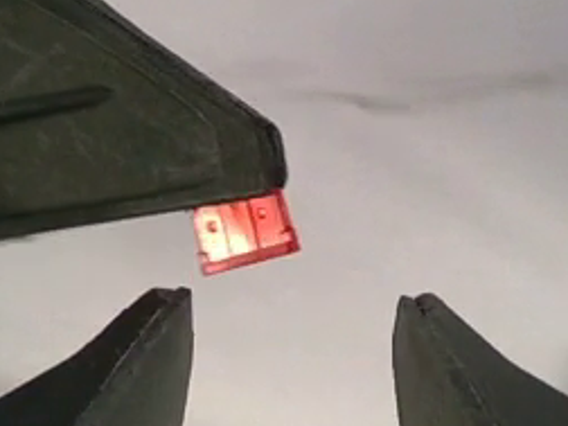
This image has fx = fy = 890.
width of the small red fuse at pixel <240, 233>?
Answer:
0.4 in
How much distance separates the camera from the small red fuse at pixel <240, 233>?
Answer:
6.3 in
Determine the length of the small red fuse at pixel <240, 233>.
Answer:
0.7 in
